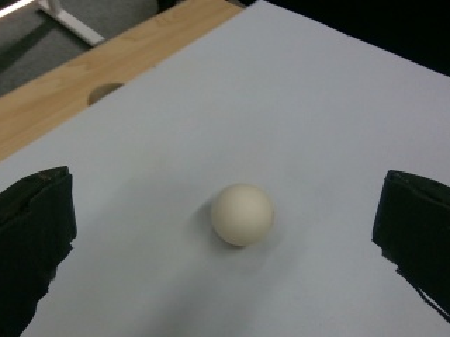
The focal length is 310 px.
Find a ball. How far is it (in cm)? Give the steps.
Location: (242, 214)
Edge pixels: (208, 215), (273, 215)
Size in the image = 273 - 208 = 65 px
True size: about 4.0 cm
Distance from the camera = focal length * true size / size in the image = 310 * 4.0 / 65 = 19.1 cm
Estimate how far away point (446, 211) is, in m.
0.061
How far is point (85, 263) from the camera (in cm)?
19.6
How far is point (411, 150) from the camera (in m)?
0.261
